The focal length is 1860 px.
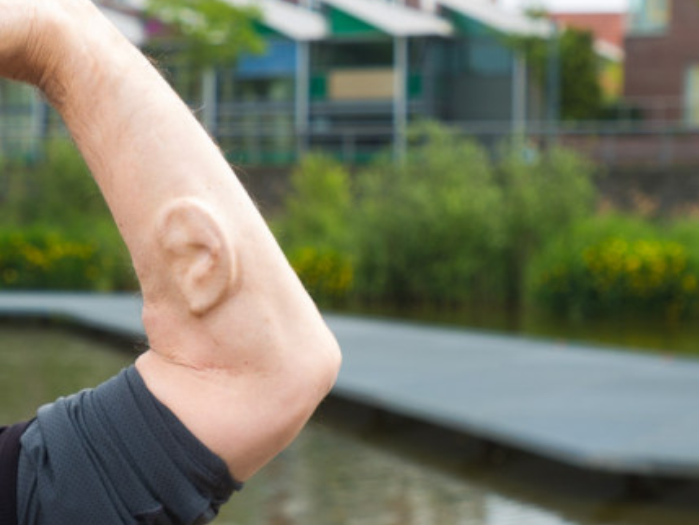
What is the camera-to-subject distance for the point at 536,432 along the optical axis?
1161 centimetres

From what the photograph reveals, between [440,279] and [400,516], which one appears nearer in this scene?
[400,516]

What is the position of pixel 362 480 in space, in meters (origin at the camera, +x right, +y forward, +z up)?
(0.08, 11.52, -1.34)

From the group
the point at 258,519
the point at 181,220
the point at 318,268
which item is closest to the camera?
the point at 181,220

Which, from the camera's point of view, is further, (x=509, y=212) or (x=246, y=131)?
(x=246, y=131)

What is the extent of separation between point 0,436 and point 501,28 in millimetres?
50834

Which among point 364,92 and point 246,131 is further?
point 364,92

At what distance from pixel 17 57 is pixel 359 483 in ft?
32.2

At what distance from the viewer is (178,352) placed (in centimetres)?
176

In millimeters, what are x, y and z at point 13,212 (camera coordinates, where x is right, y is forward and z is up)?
(-5709, 31421, 844)

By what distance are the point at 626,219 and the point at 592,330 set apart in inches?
181

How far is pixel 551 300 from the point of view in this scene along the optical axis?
26416mm

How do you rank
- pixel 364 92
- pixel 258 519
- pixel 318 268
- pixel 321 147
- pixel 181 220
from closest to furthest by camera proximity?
1. pixel 181 220
2. pixel 258 519
3. pixel 318 268
4. pixel 321 147
5. pixel 364 92

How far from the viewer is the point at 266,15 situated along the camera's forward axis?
51.4 meters

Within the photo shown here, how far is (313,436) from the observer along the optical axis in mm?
13177

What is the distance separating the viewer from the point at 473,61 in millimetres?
55872

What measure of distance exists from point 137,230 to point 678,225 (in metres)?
26.1

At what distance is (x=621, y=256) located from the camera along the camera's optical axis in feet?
84.9

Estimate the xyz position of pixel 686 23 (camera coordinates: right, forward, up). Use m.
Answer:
(8.77, 49.32, 6.23)

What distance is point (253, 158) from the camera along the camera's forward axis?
38.3 m

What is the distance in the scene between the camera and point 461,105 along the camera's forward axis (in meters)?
55.7

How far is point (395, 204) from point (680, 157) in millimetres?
11630

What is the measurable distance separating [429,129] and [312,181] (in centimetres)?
221
